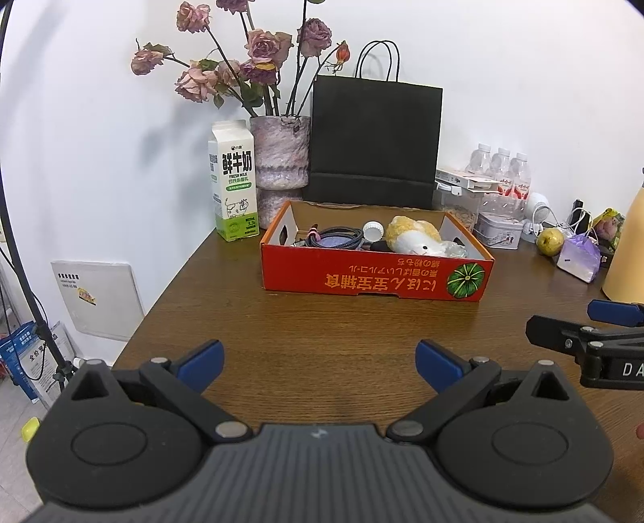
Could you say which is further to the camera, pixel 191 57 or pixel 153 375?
pixel 191 57

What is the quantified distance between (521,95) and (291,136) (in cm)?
60.7

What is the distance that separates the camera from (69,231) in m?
0.732

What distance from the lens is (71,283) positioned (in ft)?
2.667

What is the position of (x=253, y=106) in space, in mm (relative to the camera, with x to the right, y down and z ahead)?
(-125, -304, 498)

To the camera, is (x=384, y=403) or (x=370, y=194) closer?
(x=384, y=403)

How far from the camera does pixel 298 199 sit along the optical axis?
0.600 meters

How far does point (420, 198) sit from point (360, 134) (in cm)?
17.6

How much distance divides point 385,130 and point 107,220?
0.793 meters

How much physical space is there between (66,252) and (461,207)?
1.207 meters

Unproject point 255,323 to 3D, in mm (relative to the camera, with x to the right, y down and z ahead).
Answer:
(-79, 67, 355)

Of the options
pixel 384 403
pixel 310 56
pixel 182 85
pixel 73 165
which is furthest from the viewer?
pixel 73 165

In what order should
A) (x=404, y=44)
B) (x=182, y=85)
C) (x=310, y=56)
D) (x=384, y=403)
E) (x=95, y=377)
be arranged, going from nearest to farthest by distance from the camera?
(x=95, y=377), (x=384, y=403), (x=182, y=85), (x=310, y=56), (x=404, y=44)

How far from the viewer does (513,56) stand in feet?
1.645

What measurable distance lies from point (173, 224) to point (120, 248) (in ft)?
0.730

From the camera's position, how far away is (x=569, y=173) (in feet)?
2.071

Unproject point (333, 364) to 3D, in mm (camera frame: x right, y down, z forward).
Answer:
(14, 100, 299)

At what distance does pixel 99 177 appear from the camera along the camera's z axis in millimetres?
661

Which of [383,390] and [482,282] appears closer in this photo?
[383,390]

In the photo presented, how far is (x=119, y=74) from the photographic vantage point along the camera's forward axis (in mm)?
531

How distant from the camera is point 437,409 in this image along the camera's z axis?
67 millimetres

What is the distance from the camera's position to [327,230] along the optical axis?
49.7cm

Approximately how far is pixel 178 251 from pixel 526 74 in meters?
1.070
